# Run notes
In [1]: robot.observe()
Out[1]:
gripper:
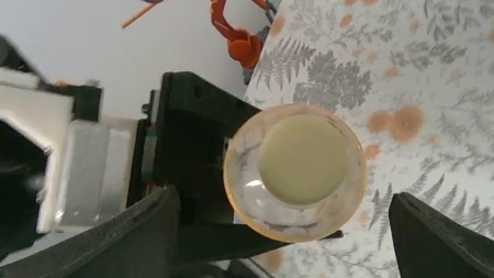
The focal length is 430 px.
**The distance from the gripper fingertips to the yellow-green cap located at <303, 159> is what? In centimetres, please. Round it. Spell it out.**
two centimetres

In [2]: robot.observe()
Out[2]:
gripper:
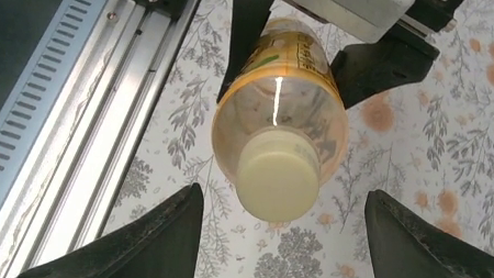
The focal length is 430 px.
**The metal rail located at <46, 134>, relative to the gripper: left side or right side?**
left

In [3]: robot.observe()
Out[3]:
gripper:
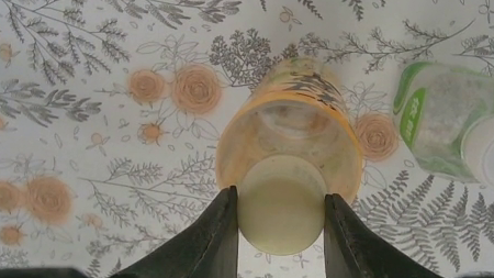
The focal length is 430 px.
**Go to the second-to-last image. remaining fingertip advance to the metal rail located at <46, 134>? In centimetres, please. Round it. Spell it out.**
twenty centimetres

